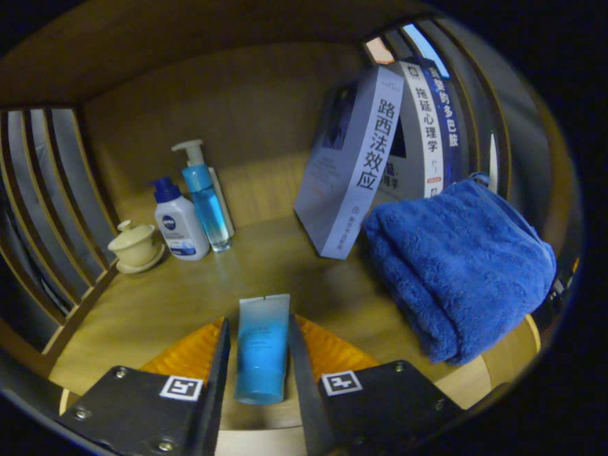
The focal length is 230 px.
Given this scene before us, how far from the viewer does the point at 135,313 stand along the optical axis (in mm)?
189

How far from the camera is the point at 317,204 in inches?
11.55

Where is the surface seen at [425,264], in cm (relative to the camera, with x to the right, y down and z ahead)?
(8.8, 2.8, 14.4)

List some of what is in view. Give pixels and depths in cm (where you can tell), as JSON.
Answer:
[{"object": "blue tube", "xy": [262, 354], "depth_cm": 11.5}, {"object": "lotion bottle", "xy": [180, 221], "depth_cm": 26.0}, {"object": "pump bottle", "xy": [206, 197], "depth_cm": 27.8}, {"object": "wooden bench", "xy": [197, 288], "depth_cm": 23.4}, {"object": "lidded cup", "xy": [135, 245], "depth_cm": 24.8}, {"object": "folded blue towel", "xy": [459, 267]}]

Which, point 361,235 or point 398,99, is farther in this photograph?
point 361,235

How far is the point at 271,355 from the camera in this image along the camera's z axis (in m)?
0.116

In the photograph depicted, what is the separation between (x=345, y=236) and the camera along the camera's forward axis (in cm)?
24.6

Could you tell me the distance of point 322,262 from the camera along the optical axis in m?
0.257

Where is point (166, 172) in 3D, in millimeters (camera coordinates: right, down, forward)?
(-219, -108, 309)

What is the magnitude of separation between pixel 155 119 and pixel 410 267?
1.321 ft

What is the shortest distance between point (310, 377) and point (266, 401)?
5.7cm

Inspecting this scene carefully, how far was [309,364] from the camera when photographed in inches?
3.30

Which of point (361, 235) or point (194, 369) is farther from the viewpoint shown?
point (361, 235)

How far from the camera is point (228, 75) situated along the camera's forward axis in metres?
0.265

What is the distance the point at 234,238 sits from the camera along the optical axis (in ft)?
1.125

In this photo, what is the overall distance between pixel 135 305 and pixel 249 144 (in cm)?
31.2

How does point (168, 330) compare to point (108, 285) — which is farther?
point (108, 285)

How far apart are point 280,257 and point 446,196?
0.719ft
